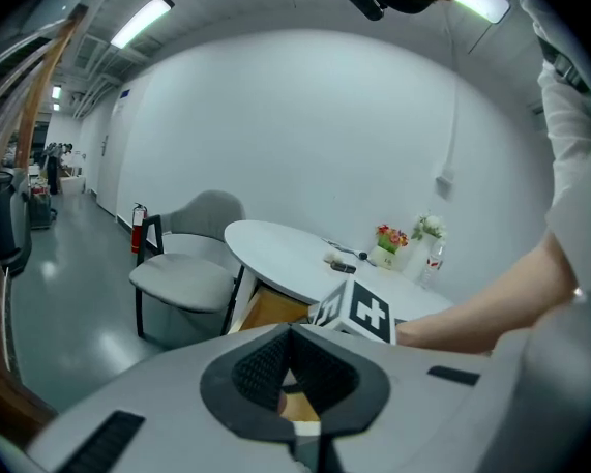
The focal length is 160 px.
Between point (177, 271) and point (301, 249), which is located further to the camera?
point (177, 271)

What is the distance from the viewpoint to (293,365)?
91 millimetres

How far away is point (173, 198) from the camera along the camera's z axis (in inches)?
41.42

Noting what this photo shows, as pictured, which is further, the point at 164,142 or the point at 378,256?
the point at 164,142

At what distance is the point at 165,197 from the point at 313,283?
145.1 cm

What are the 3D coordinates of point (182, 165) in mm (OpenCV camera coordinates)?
(-865, -571, 995)

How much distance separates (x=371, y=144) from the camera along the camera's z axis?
2.367 feet

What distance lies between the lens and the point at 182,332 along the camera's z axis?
69.8cm

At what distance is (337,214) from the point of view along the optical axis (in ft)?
2.657

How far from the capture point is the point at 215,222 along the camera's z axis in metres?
0.820

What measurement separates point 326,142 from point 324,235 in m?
0.503

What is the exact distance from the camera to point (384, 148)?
2.327ft

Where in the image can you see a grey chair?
[190,277]

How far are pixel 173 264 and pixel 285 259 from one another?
0.623m

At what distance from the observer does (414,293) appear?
486 millimetres

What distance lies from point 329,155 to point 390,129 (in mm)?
369

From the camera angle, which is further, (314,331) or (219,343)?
(314,331)

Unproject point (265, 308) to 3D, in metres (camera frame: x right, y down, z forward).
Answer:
(-0.091, 0.222, 0.444)
